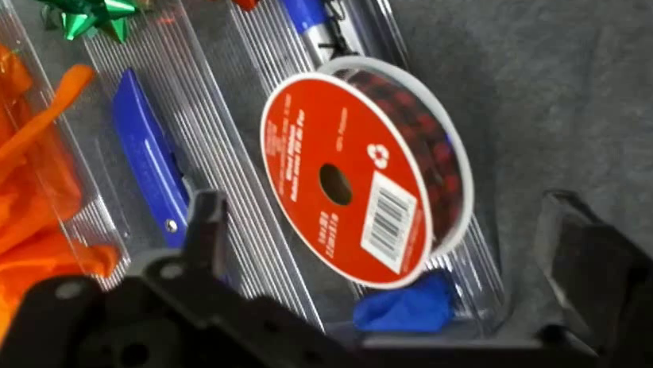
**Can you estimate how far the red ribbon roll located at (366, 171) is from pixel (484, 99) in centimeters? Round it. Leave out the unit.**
7

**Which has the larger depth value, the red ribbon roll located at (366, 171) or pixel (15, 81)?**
pixel (15, 81)

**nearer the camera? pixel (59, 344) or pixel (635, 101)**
pixel (59, 344)

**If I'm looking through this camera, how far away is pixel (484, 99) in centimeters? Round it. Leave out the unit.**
26

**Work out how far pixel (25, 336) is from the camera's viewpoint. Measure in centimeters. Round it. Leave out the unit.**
9

